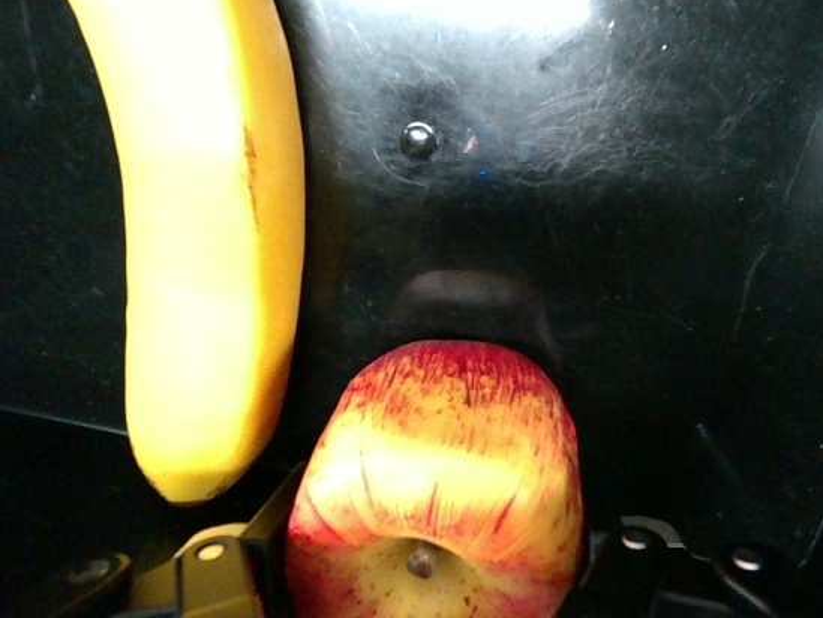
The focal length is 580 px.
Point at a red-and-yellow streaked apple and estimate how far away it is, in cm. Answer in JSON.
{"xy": [435, 483], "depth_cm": 10.8}
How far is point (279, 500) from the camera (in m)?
0.13
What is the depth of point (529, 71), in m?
0.15
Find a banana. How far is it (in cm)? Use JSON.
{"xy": [197, 198], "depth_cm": 12.3}
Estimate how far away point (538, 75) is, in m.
0.15
